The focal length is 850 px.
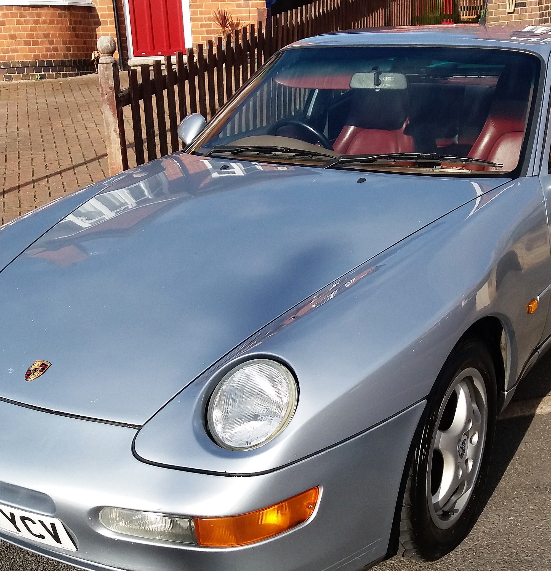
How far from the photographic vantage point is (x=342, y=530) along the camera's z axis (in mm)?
2107

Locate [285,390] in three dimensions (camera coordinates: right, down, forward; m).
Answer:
(0.03, 0.26, 2.08)

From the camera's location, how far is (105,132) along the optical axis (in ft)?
23.9

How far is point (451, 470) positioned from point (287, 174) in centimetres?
134

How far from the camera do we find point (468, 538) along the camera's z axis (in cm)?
275

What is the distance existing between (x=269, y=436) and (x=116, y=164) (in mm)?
4409

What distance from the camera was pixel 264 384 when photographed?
2103mm

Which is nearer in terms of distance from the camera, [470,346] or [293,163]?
[470,346]

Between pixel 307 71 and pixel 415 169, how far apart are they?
3.24ft

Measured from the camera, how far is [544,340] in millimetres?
3209

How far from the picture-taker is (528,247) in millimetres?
2881

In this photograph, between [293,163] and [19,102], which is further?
[19,102]

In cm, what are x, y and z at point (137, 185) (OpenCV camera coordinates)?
(-57, -41, 349)

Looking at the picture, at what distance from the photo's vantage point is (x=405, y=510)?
2.32 meters

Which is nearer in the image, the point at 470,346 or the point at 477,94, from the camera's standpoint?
the point at 470,346

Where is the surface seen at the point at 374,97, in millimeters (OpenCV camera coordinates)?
(415, -793, 3578)

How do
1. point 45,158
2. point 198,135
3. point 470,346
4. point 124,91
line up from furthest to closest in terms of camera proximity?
point 45,158, point 124,91, point 198,135, point 470,346

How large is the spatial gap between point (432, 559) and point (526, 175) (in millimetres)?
1428

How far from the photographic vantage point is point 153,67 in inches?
243

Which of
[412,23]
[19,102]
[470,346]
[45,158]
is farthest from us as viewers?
[412,23]

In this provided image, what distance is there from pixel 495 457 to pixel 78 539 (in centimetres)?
175

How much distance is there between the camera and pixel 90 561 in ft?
7.04

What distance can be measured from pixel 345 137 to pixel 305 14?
5.92 m
